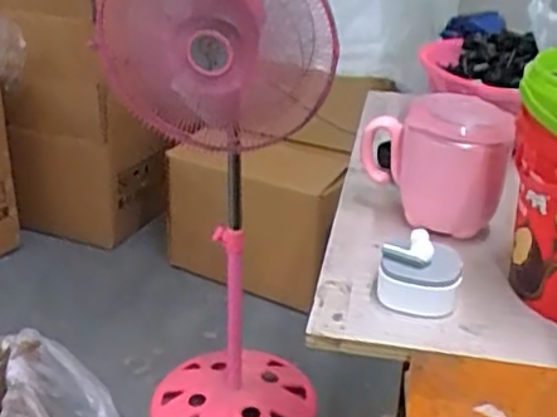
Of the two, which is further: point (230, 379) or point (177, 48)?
point (230, 379)

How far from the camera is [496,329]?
0.468 metres

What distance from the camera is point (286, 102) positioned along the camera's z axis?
1.223m

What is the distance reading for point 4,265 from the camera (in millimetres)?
1859

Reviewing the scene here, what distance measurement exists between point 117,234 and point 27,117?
360 mm

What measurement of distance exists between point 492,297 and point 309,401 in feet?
3.148

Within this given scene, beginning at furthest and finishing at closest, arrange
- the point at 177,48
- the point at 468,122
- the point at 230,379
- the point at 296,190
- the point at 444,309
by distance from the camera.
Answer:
1. the point at 296,190
2. the point at 230,379
3. the point at 177,48
4. the point at 468,122
5. the point at 444,309

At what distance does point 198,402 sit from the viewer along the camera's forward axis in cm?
139.0

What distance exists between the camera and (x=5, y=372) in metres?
0.833

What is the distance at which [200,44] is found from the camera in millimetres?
1041

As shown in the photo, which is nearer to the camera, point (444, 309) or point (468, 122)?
point (444, 309)

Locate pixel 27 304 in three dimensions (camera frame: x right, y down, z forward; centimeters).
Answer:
(-59.7, 22.8, 181.1)

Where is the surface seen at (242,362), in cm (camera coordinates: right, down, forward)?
(-7.0, 29.6, 144.7)

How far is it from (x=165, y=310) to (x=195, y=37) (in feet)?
2.935

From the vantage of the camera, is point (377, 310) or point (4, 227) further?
point (4, 227)

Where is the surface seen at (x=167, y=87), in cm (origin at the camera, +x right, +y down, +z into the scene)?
(-15.4, -16.9, 104.8)

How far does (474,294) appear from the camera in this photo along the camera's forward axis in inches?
19.49

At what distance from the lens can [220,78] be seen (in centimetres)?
104.5

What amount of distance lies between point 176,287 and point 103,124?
42.4 centimetres

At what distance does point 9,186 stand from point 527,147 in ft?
5.334

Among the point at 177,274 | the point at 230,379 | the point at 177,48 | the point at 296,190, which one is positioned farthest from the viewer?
the point at 177,274

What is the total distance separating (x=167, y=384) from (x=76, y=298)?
523mm

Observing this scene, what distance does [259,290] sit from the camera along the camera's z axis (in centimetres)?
172.7
